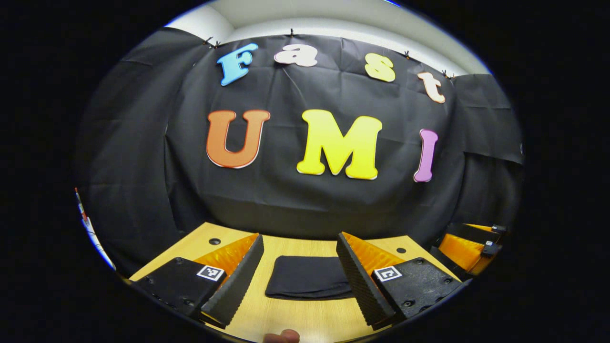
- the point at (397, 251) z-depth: 0.53 metres
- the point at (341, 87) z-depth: 0.56 metres
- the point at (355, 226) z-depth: 0.64 metres
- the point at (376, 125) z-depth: 0.58 metres
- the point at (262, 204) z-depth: 0.62 metres
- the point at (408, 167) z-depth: 0.59 metres
